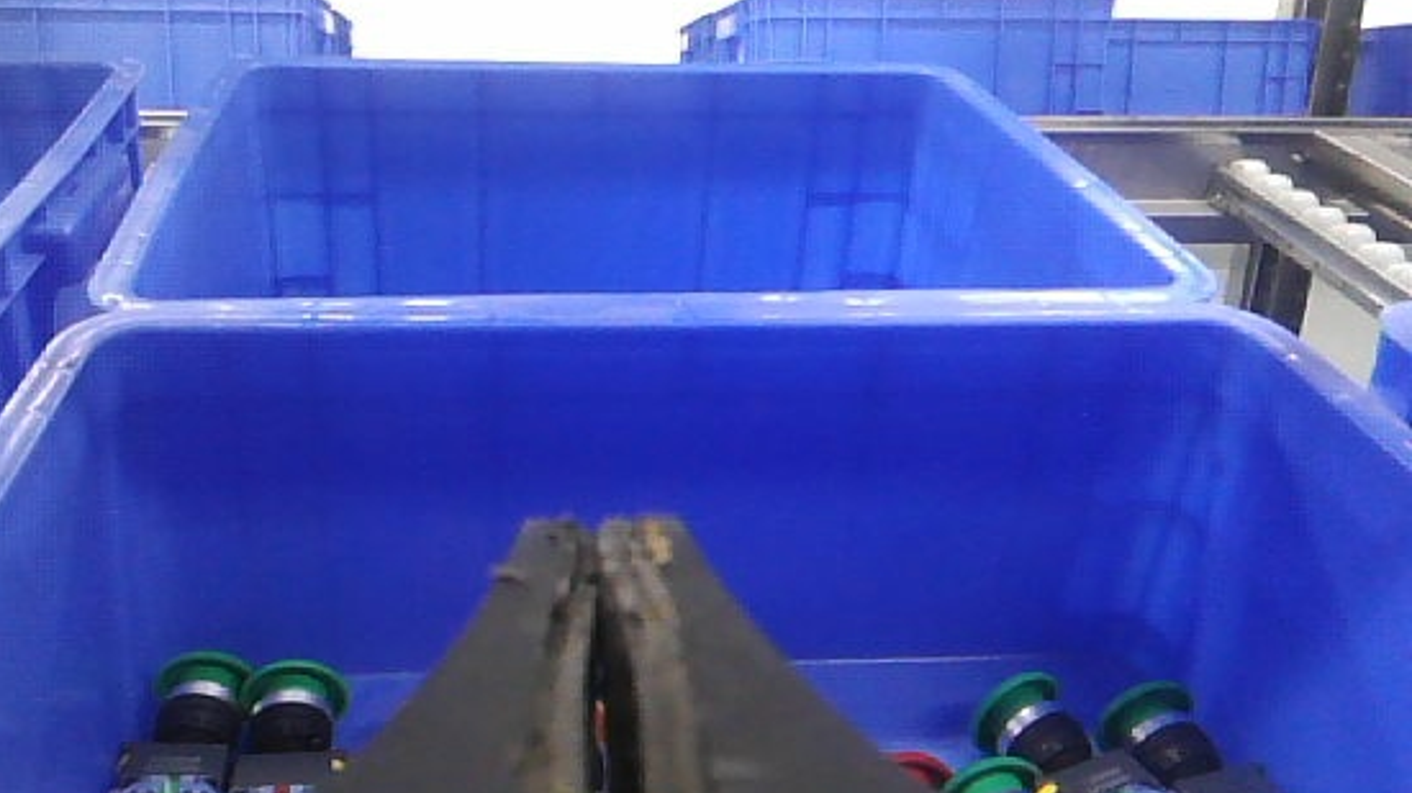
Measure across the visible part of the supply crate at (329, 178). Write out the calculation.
True span ~ 42.3 cm
Edge pixels: (149, 183), (1094, 179)
Apparent span = sqrt((1094 - 149)**2 + (183 - 179)**2) = 945 px
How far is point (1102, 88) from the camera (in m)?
1.488
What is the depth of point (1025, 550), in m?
0.498
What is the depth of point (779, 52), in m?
1.393
